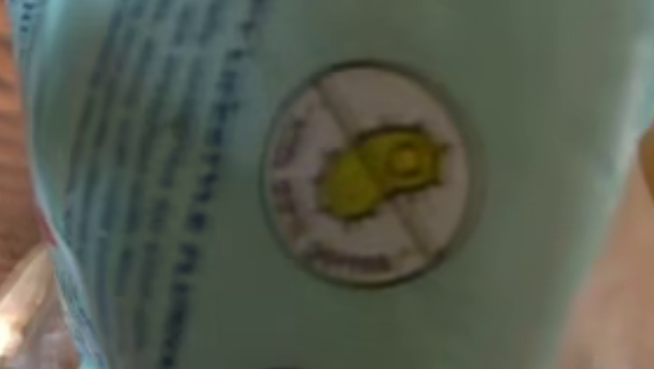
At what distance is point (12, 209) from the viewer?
0.522ft

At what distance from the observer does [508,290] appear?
0.066 meters

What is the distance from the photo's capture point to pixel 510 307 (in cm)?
6.6

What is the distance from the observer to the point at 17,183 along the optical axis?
159mm

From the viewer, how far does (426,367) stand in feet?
0.214

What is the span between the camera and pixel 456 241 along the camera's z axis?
0.066 meters

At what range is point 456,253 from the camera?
6.6 centimetres

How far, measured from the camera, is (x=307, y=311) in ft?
0.221

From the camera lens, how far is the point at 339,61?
0.219ft

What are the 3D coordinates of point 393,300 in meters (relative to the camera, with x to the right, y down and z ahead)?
(0.006, 0.010, 0.066)

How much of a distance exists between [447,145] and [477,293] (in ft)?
0.042

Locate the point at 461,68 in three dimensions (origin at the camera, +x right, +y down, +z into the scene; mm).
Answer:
(11, -10, 66)

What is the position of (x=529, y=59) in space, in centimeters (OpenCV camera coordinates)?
(1.7, -1.0, 6.7)

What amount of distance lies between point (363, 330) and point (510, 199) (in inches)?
0.67
